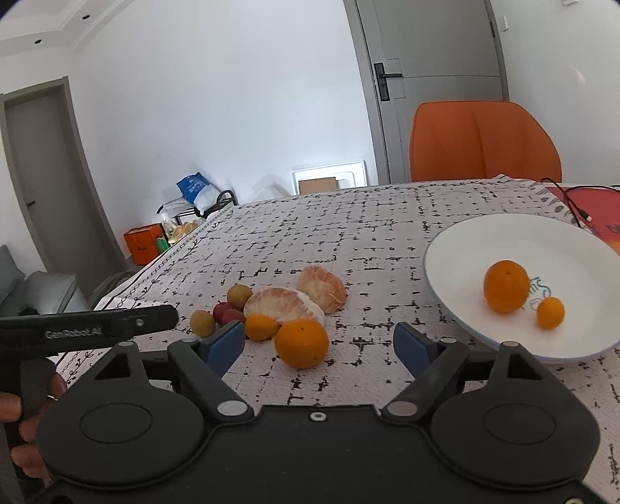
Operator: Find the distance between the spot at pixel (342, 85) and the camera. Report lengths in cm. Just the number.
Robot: 148.3
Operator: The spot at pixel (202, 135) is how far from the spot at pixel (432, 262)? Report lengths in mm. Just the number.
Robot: 2025
